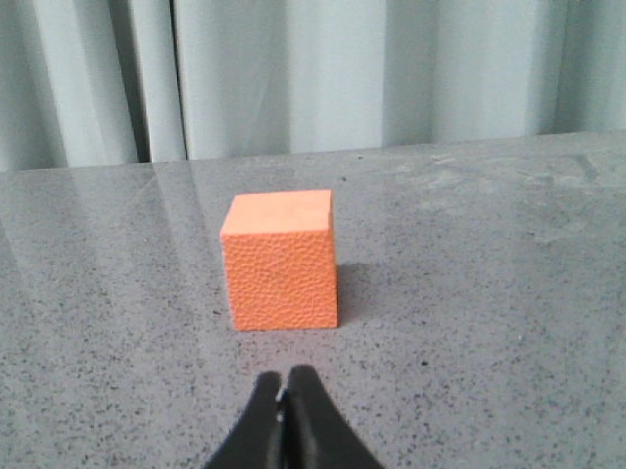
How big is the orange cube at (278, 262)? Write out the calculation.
Real size ≈ 8.1 cm
Endpoints: (275, 193), (282, 329)
Size in pixels = √((282 - 275)² + (329 - 193)²) = 136 px
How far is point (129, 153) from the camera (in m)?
0.675
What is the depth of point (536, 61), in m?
0.595
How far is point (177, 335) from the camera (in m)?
0.315
